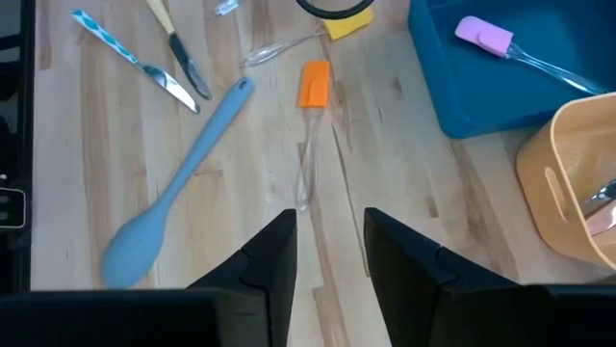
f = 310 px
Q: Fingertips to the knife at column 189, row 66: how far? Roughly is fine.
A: approx. 349 mm
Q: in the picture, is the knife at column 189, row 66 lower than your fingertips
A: no
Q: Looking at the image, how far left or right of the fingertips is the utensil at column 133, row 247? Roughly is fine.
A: 197 mm to the left
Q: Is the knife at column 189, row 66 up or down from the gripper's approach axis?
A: up
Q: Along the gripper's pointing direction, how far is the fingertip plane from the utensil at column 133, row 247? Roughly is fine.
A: approx. 189 mm
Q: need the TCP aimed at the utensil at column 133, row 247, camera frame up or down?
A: down
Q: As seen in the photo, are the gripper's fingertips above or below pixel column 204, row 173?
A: below
